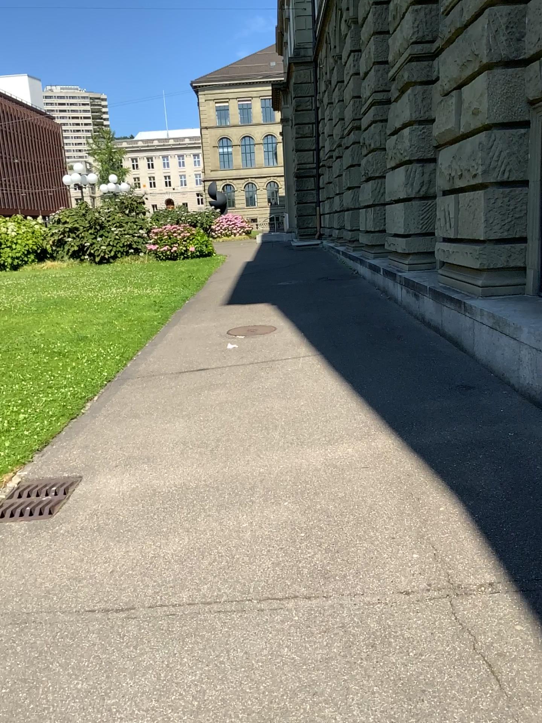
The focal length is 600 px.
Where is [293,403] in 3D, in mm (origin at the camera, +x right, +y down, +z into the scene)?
(187, 395, 4715)

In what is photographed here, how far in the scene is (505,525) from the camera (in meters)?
2.71

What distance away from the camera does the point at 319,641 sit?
213 cm

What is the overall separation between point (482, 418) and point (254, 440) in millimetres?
1566

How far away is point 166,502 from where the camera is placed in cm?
328

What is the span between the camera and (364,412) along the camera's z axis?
4.46m

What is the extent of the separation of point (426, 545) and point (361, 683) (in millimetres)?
867

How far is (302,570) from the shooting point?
8.40 ft

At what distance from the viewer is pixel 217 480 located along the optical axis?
3.53 metres

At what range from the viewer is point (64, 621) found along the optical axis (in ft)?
7.72

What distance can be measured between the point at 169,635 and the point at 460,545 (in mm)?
1283

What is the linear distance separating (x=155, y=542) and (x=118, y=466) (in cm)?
106

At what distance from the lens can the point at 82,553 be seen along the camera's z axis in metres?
2.85

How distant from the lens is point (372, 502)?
3.10 m

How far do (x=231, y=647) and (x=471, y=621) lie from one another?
86cm

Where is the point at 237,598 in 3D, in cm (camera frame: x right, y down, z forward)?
(-13, 98, 240)

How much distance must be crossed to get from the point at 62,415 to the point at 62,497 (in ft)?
4.69

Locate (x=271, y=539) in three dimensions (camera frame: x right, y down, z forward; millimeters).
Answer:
(6, 876, 2830)
